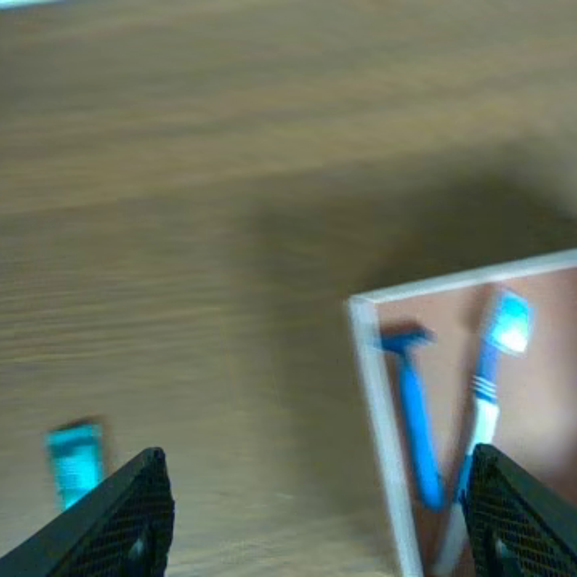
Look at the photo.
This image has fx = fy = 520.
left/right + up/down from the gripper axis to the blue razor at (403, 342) You'd move 2.1 in to the right and 4.4 in down.
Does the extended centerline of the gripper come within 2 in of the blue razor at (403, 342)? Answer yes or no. no
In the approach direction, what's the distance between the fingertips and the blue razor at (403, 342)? Something like 8.9 in.
